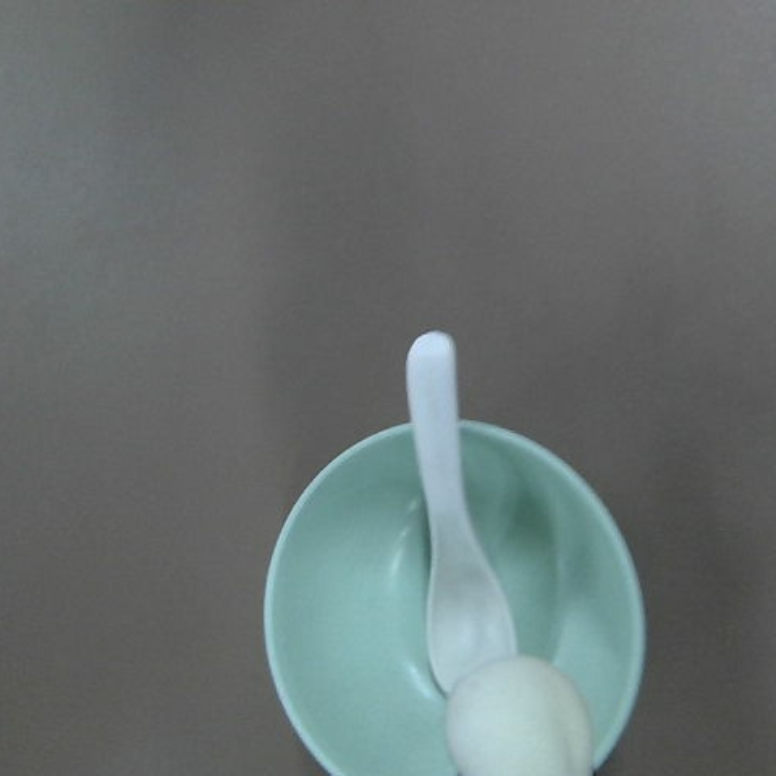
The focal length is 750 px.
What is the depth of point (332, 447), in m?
0.34
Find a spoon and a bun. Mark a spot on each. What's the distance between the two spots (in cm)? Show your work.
Spoon: at (455, 535), depth ≈ 28.2 cm
Bun: at (518, 721), depth ≈ 16.7 cm
Difference across the image ≈ 2.4 cm
Depth difference = 28.2 − 16.7 = 11.5 cm
Total distance = √(difference across the image² + depth difference²) = √(2.4² + 11.5²) = 11.7 cm
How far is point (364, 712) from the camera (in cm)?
28.3
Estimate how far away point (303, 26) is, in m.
0.38
